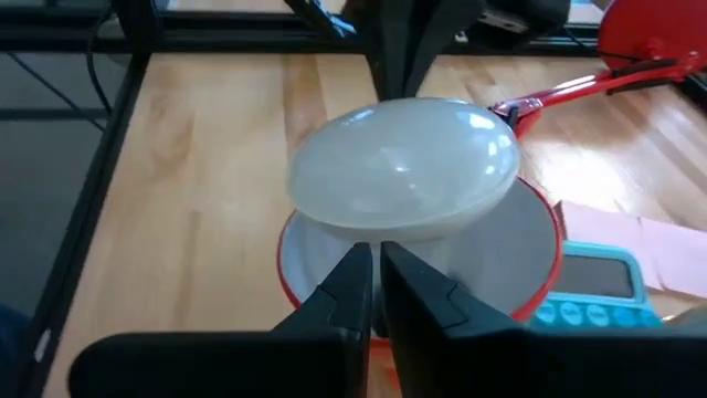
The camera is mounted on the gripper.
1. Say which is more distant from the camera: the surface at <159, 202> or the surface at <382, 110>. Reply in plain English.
Between the surface at <159, 202> and the surface at <382, 110>, the object deeper in the scene is the surface at <159, 202>.
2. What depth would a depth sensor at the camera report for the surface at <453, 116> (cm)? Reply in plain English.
The estimated depth of the surface at <453, 116> from the camera is 13.8 cm.
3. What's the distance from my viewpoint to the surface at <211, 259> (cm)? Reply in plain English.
From where the picture was taken, the surface at <211, 259> is about 27.8 cm away.
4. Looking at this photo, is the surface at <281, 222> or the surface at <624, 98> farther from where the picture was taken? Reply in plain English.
Of the surface at <281, 222> and the surface at <624, 98>, the one farther from the camera is the surface at <624, 98>.
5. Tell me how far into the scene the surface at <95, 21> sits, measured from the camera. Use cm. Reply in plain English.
Seen from the camera, the surface at <95, 21> lies at a depth of 41.8 cm.
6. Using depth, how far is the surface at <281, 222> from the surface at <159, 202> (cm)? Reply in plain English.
The real-world distance between the surface at <281, 222> and the surface at <159, 202> is approximately 10.5 cm.
